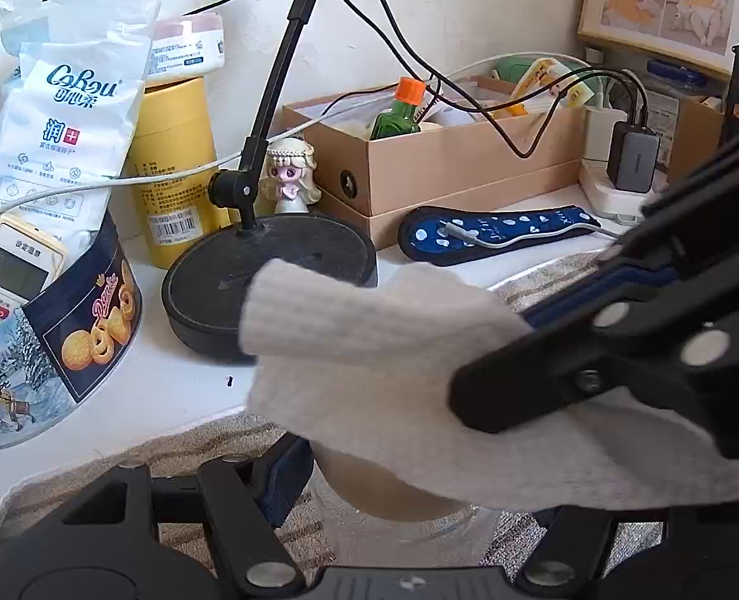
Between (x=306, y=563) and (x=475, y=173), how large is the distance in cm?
34.2

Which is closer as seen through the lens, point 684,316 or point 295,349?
point 684,316

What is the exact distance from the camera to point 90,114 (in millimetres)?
226

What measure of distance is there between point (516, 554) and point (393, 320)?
0.142 metres

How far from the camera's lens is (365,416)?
11.6cm

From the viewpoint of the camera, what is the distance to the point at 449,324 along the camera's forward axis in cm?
10.7

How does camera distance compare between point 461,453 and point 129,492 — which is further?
point 461,453

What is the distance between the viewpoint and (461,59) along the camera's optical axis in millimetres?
549

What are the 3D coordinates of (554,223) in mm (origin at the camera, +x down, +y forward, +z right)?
(-70, 403, 166)

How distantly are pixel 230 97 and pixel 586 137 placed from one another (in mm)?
387

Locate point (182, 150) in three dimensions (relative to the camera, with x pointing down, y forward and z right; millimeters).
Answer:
(-119, 344, -150)

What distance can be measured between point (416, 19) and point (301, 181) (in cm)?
27.5

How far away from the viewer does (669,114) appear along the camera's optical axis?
0.490m

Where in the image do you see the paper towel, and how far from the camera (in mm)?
(390,361), 113 mm

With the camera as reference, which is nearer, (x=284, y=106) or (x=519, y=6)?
(x=284, y=106)

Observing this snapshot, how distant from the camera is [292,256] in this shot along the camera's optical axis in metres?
0.342

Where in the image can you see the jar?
(396,523)

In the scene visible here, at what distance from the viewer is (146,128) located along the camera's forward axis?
1.051 feet

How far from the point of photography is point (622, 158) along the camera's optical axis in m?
0.399
